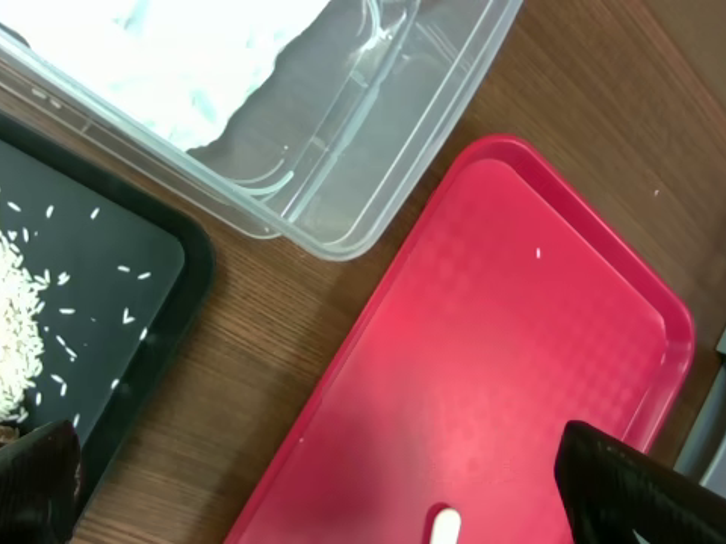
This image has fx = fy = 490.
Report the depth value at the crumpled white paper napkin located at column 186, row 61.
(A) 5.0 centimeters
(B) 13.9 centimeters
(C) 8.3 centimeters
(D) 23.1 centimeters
D

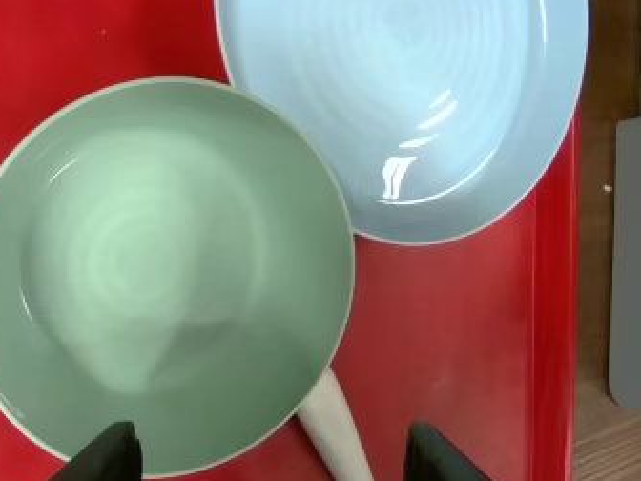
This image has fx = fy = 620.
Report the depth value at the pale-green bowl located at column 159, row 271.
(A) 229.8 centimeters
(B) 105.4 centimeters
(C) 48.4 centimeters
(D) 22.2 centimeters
D

